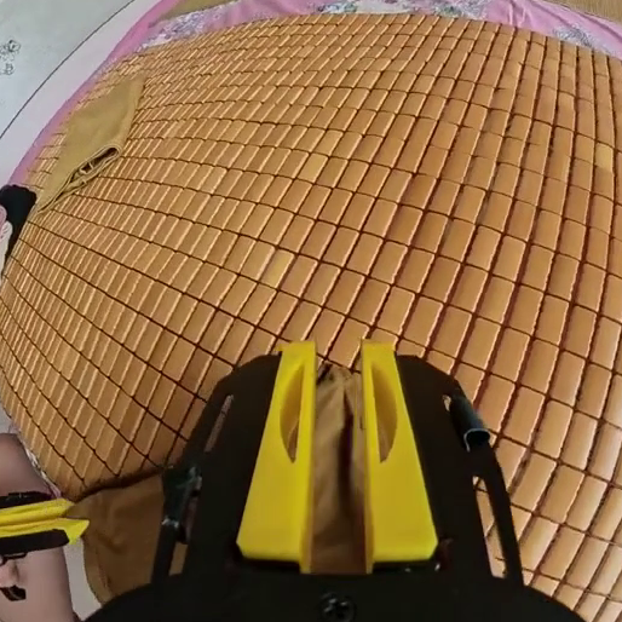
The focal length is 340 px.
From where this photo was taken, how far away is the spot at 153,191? about 39.6 centimeters
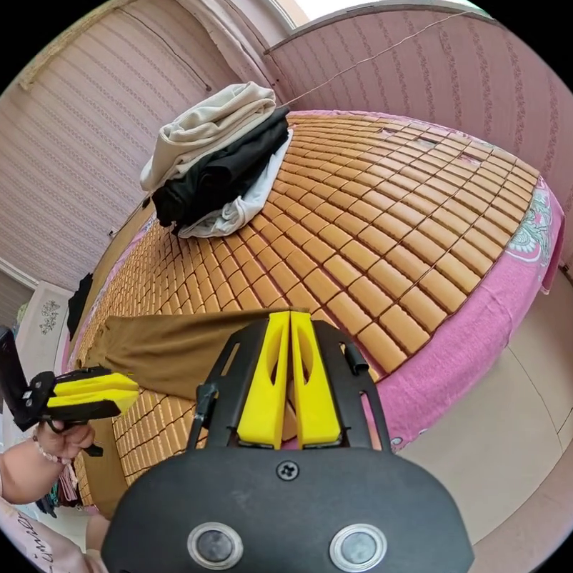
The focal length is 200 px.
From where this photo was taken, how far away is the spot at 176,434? about 20.6 centimeters
